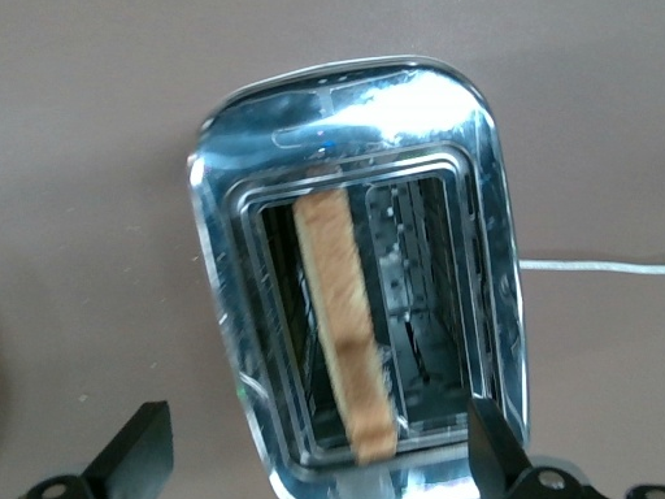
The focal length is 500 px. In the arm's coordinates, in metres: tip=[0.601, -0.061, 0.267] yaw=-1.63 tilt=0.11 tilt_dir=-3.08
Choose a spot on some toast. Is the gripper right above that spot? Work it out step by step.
Toast: at (344, 326)
Where the gripper would land: (327, 314)
Error right in the picture ≈ 0.008 m
Error up in the picture ≈ -0.007 m
Picture right, in the arm's axes = (cos(yaw), sin(yaw)) = (cos(-1.63), sin(-1.63)) = (-0.059, -0.998)
Picture up, in the arm's axes = (-sin(yaw), cos(yaw)) = (0.998, -0.059)
Move = error right × picture right + error up × picture up = 0.008 × (-0.059, -0.998) + (-0.007) × (0.998, -0.059) = (-0.007, -0.008) m
New position = tip + move = (0.601, -0.061) + (-0.007, -0.008) = (0.594, -0.069) m
Distance to move = √((-0.007)² + (-0.008)²) = 0.011 m
Lined up (within 0.02 m)? 0.011 < 0.02, so yes
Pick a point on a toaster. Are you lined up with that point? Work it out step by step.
Toaster: at (492, 211)
Where the gripper would land: (327, 314)
Error right in the picture ≈ 0.080 m
Error up in the picture ≈ 0.047 m
Picture right, in the arm's axes = (cos(yaw), sin(yaw)) = (cos(-1.63), sin(-1.63)) = (-0.059, -0.998)
Picture up, in the arm's axes = (-sin(yaw), cos(yaw)) = (0.998, -0.059)
Move = error right × picture right + error up × picture up = 0.080 × (-0.059, -0.998) + 0.047 × (0.998, -0.059) = (0.042, -0.083) m
New position = tip + move = (0.601, -0.061) + (0.042, -0.083) = (0.643, -0.144) m
Distance to move = √(0.042² + (-0.083)²) = 0.093 m
Lined up (within 0.02 m)? 0.093 ≥ 0.02, so no
